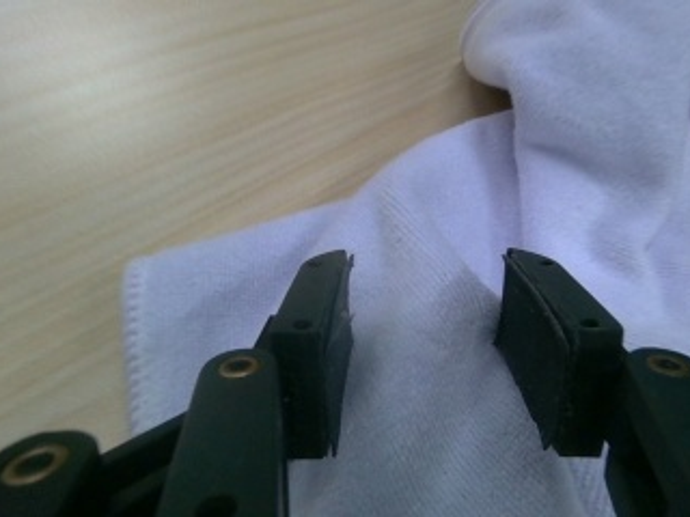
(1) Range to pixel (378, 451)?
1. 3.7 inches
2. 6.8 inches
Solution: 1
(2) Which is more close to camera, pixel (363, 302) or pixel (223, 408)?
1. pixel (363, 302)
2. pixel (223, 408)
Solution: 2
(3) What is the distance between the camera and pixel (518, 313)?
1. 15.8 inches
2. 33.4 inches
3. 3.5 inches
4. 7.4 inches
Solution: 3
